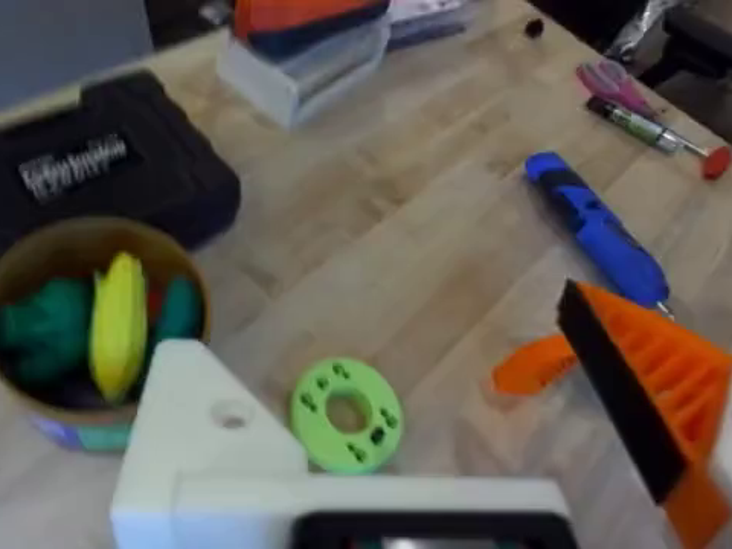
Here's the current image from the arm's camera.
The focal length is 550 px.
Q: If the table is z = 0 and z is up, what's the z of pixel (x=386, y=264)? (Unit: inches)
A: roughly 0.0 in
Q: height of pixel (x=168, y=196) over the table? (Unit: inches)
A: roughly 2.5 in
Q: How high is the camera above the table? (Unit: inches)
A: roughly 16.5 in
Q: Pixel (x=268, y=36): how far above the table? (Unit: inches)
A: roughly 3.4 in
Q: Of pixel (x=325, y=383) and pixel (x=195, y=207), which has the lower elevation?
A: pixel (x=325, y=383)
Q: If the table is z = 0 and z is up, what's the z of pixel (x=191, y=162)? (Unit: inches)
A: roughly 2.4 in
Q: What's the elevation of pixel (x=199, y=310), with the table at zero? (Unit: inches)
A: roughly 3.6 in
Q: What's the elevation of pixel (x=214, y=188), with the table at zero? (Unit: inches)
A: roughly 2.4 in
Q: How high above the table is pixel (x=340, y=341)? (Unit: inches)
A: roughly 0.0 in
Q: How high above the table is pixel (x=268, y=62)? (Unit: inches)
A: roughly 2.2 in
